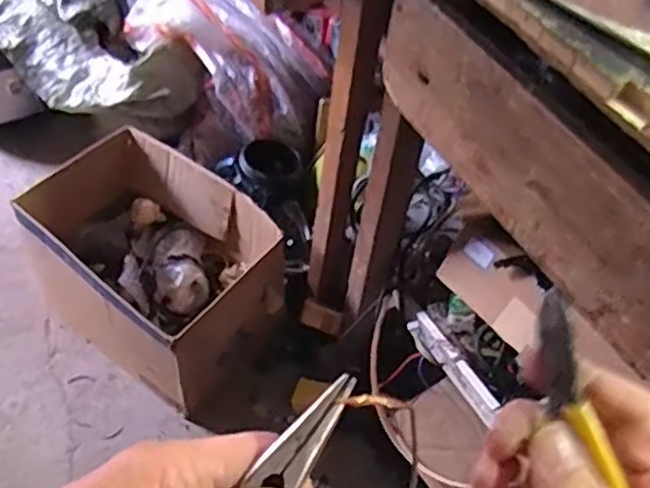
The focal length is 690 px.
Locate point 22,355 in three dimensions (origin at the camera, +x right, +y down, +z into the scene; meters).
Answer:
(-0.502, 0.186, 1.173)

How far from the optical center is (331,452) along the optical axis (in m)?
1.11

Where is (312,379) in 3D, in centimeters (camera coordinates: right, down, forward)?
(-2.0, 22.7, 116.2)

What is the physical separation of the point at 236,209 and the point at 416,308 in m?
0.34

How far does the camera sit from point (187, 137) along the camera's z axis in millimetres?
1427

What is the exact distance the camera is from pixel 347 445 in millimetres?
1119

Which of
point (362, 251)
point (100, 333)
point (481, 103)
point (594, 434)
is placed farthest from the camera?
point (100, 333)

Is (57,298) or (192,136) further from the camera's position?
(192,136)

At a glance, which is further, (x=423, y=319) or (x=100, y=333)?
(x=100, y=333)

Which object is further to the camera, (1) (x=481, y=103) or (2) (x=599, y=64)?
(1) (x=481, y=103)

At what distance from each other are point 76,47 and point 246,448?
1.26m

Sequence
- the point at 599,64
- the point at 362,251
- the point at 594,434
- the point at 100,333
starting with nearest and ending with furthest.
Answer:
the point at 594,434, the point at 599,64, the point at 362,251, the point at 100,333

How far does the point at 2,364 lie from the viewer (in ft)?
3.77

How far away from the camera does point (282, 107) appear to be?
133.9 cm

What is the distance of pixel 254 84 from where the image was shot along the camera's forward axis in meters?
1.30

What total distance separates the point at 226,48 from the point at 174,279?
47.0cm

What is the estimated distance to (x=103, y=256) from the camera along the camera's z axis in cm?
119.0

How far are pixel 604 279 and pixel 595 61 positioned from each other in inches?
6.79

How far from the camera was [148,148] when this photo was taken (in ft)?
3.84

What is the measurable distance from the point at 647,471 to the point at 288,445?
13.0 centimetres

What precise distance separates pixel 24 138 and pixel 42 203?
0.46m

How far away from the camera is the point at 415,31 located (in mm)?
631

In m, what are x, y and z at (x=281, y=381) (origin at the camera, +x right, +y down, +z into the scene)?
(-0.072, 0.232, 1.165)
